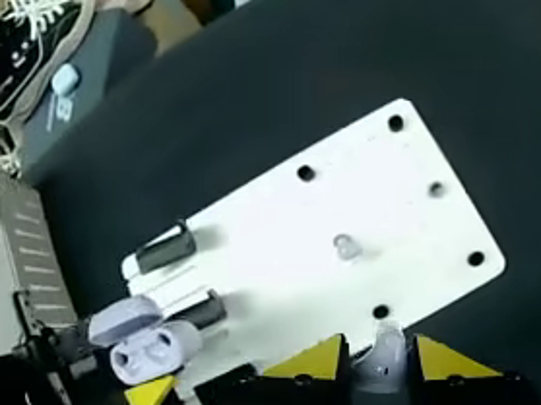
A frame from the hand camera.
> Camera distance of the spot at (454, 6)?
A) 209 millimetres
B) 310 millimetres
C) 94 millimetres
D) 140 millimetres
B
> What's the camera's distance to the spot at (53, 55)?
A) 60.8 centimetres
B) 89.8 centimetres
A
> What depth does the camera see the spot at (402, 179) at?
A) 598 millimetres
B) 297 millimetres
B
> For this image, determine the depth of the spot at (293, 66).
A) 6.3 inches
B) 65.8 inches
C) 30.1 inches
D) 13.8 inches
D
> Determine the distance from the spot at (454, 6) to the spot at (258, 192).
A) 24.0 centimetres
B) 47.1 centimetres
A
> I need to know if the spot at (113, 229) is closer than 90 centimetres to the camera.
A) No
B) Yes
B
